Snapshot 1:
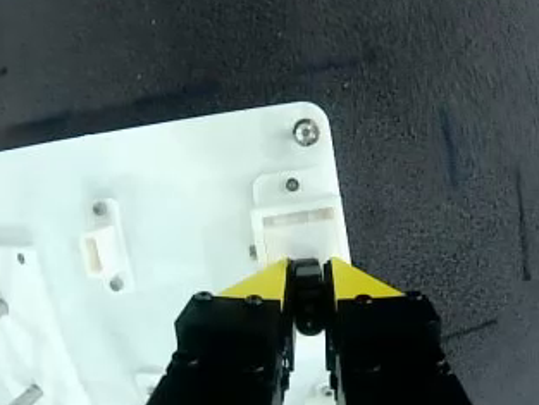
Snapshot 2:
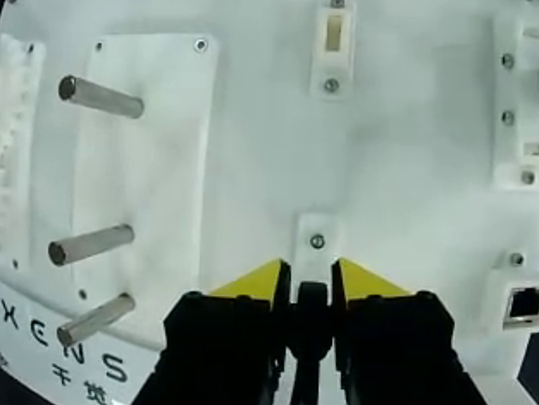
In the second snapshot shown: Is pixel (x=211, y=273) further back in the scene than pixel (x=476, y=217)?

Yes.

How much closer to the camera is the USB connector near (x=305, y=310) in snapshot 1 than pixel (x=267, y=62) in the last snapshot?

2.9 centimetres.

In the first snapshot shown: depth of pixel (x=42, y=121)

14.6 centimetres.

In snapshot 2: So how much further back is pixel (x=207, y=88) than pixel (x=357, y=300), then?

4.0 centimetres.

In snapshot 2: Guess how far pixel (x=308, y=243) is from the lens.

12.9 centimetres.

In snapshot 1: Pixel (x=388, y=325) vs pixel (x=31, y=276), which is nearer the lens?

Pixel (x=388, y=325).

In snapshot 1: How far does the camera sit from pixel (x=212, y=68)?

13.7 centimetres.

